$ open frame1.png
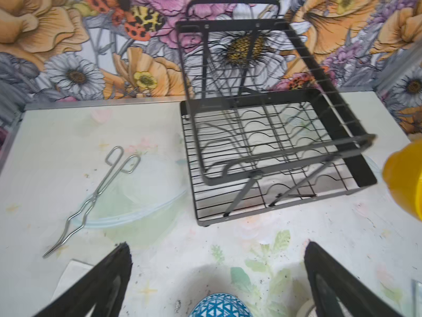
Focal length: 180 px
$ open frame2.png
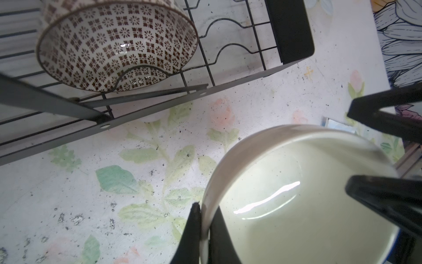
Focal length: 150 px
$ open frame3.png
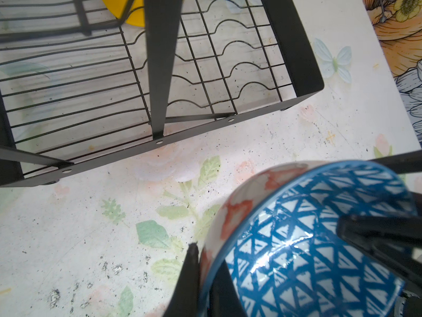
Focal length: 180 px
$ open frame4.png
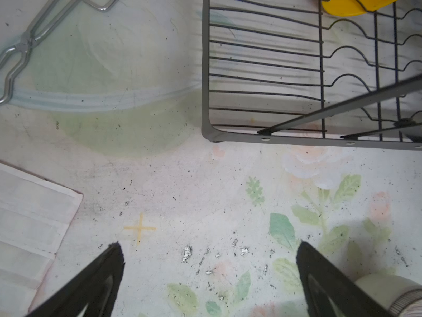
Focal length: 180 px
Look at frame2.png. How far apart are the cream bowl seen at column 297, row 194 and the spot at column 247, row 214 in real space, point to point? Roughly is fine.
5 cm
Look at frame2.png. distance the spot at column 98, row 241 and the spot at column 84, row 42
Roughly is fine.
21 cm
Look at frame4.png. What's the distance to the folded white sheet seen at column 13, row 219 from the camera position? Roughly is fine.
17 cm
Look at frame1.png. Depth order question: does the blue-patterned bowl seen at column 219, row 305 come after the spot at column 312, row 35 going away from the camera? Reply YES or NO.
NO
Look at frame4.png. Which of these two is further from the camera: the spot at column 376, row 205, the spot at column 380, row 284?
The spot at column 376, row 205
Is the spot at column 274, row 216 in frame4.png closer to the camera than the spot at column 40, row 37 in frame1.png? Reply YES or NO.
YES
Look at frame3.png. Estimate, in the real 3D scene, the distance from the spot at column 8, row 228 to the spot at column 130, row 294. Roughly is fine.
16 cm
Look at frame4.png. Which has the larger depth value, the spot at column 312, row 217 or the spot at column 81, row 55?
The spot at column 312, row 217
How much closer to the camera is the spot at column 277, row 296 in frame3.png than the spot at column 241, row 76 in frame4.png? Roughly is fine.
9 cm
